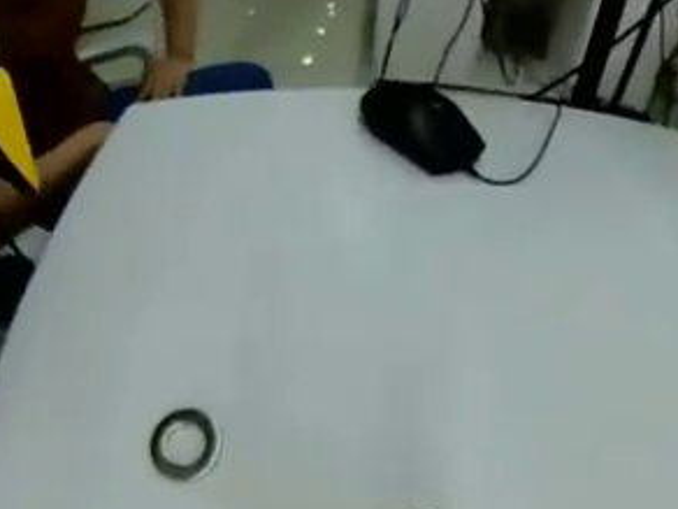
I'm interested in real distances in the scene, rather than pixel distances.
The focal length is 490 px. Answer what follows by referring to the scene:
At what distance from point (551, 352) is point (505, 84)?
6.599 feet

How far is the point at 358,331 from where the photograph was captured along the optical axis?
0.255m

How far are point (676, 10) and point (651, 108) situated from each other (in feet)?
1.557

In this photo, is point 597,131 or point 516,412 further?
point 597,131

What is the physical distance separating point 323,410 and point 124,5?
11.553ft

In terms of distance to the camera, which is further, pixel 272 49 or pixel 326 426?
pixel 272 49

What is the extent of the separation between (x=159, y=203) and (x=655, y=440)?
346 millimetres

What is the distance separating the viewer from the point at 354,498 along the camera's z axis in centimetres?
19.5

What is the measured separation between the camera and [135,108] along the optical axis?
0.440 m

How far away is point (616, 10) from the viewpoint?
0.546 meters

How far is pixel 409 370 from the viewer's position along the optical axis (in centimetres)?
23.8

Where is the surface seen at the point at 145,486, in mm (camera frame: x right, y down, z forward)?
(-95, 103, 201)

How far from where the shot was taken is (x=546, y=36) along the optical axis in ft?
6.793

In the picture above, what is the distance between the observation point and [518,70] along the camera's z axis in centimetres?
211.2

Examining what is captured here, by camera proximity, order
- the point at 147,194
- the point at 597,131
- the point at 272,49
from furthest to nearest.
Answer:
1. the point at 272,49
2. the point at 597,131
3. the point at 147,194

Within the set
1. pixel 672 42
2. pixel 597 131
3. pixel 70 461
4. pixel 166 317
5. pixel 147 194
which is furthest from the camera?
pixel 672 42

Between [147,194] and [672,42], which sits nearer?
[147,194]

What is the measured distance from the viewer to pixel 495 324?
0.256 meters

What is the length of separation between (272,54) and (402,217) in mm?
2228

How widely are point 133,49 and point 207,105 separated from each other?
62.9cm

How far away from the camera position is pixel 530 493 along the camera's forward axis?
0.626ft

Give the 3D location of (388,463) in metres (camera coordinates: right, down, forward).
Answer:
(0.021, 0.093, 0.205)

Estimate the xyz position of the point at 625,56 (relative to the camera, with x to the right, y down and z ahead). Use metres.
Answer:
(1.078, -0.850, 1.614)
